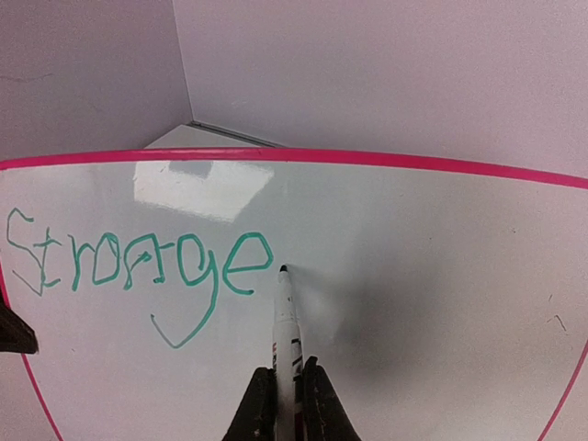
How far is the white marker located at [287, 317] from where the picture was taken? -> 11.1cm
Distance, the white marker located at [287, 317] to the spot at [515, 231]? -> 11.9cm
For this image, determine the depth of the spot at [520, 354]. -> 14.0cm
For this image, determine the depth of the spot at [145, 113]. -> 66.5cm
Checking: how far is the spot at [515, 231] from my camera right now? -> 13.0cm
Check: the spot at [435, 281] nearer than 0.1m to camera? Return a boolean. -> false
